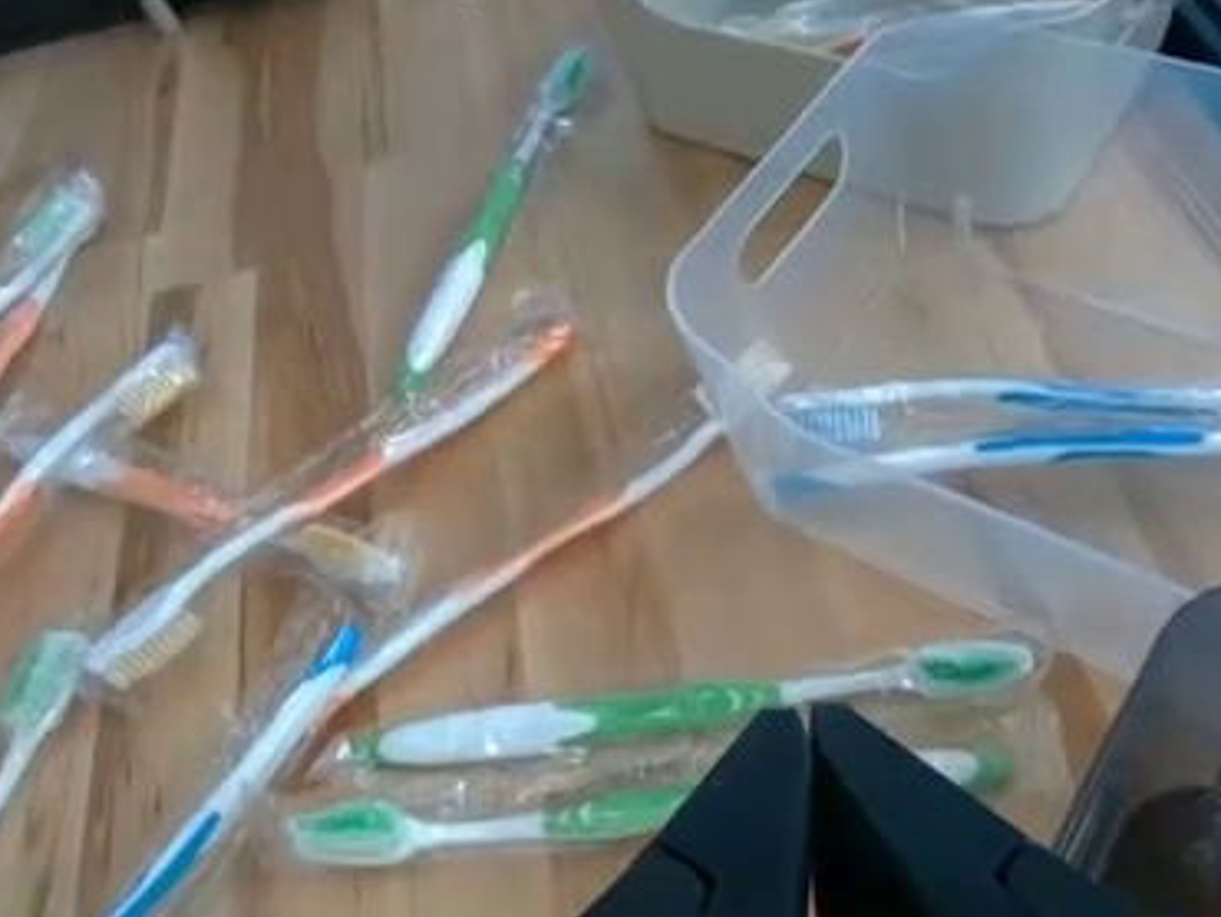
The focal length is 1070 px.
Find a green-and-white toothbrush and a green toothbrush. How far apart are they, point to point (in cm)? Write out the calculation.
Green-and-white toothbrush: at (971, 664), depth ≈ 27.8 cm
Green toothbrush: at (559, 87), depth ≈ 45.0 cm
Difference across the image ≈ 26.3 cm
Depth difference = 45.0 - 27.8 = 17.2 cm
Total distance = √(difference across the image² + depth difference²) = √(26.3² + 17.2²) = 31.4 cm
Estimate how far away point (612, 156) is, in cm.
42.3
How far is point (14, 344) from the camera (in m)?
0.410
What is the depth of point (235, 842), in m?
0.286
